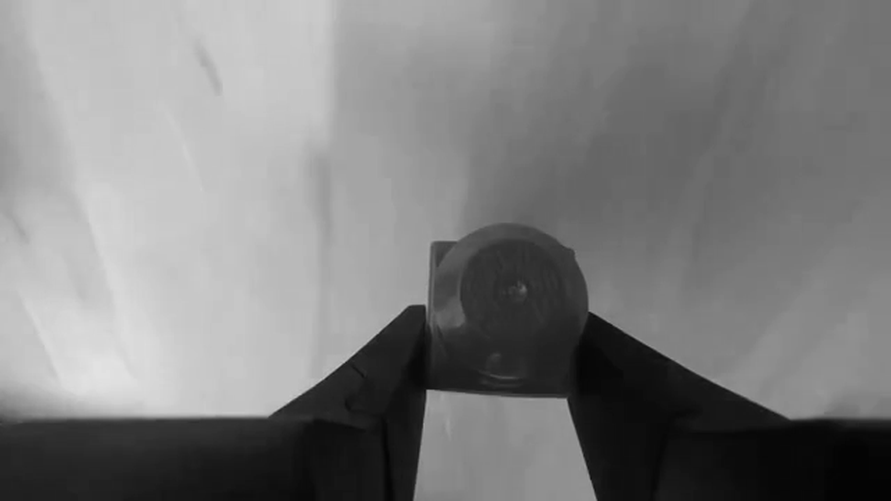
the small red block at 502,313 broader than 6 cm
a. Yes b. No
b.
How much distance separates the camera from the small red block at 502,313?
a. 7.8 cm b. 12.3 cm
a.
